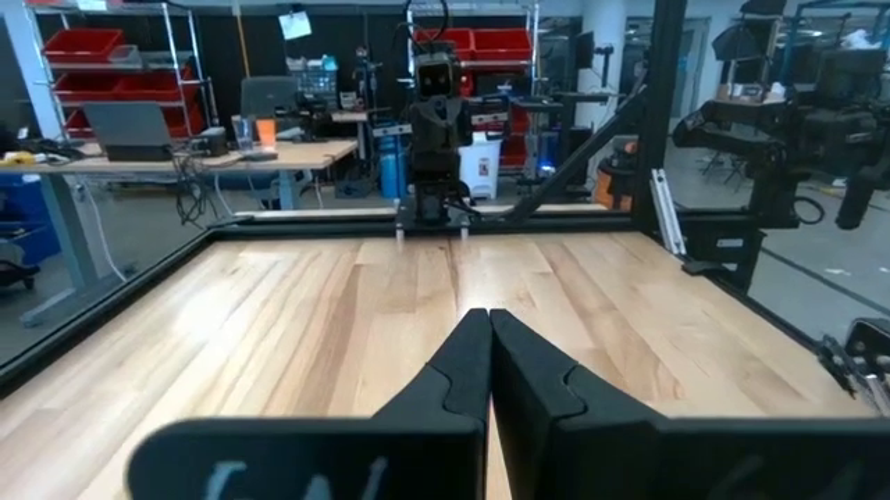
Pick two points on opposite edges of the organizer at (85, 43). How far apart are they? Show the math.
Actual size ≈ 64.3 cm
Edge pixels: (45, 45), (118, 45)
Apparent size = 118 − 45 = 73 px
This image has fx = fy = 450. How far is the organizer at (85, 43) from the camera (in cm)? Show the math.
Depth = focal length × actual size / apparent size = 450 × 64.3 / 73 = 396.4 cm
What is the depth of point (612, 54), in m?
3.956
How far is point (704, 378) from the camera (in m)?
0.391
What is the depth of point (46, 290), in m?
2.549
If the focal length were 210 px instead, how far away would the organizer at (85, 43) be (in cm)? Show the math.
Depth = focal length × actual size / apparent size = 210 × 64.3 / 73 = 185.0 cm
